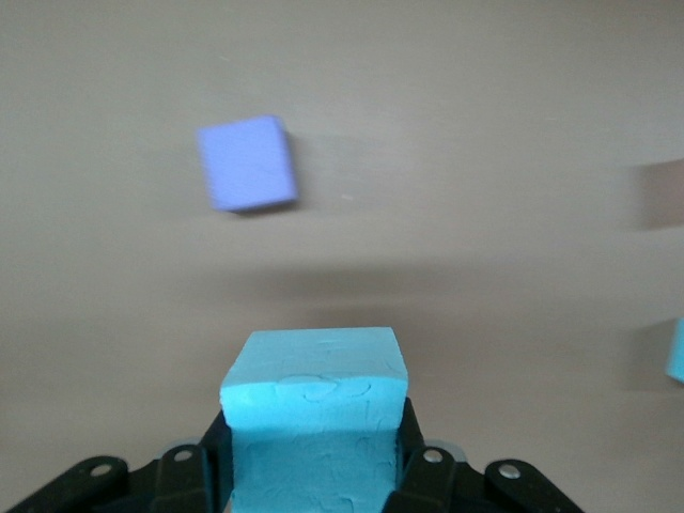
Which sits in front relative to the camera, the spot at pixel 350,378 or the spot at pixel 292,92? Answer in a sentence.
The spot at pixel 350,378 is closest.
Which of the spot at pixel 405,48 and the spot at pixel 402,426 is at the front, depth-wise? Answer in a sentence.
The spot at pixel 402,426 is nearer the lens.
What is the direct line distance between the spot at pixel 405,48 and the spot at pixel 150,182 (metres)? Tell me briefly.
Roughly 0.241 m.
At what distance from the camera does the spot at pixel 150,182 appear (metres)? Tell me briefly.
About 0.346 m from the camera.
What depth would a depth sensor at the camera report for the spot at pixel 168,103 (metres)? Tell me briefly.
Approximately 0.338 m.
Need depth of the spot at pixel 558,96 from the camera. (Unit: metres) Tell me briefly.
Close to 0.355 m.
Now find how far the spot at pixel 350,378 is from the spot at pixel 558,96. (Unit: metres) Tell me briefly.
About 0.343 m, straight-line.
